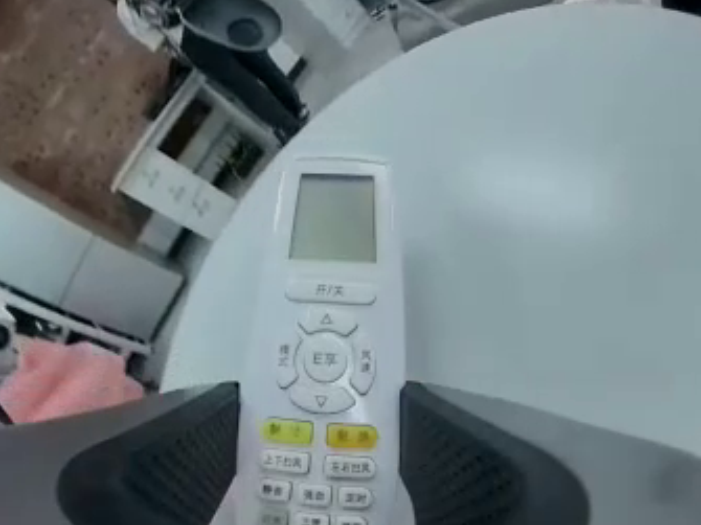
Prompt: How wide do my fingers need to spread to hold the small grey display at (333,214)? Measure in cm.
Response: Somewhere near 2.8 cm.

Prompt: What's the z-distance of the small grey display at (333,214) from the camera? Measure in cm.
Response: About 11.0 cm.

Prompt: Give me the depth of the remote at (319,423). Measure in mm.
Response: The camera is 85 mm from the remote at (319,423).

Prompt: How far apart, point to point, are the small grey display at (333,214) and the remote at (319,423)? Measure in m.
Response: 0.068 m or so.

